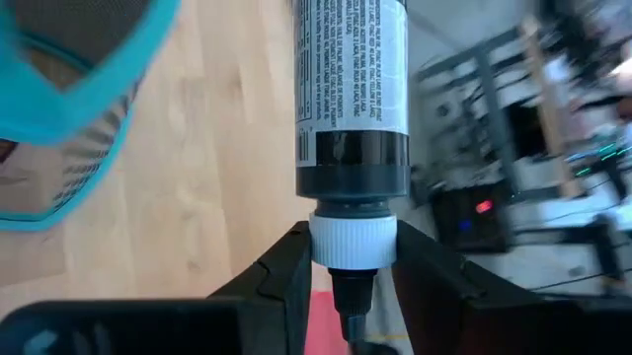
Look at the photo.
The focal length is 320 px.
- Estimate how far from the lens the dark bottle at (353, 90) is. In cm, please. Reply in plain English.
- The dark bottle at (353, 90) is at a depth of 8.6 centimeters.
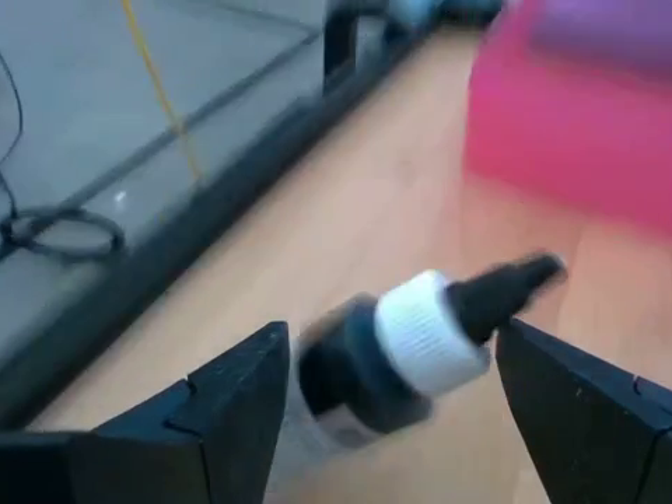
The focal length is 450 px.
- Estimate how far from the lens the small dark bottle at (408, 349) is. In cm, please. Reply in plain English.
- The small dark bottle at (408, 349) is at a depth of 9.0 centimeters.
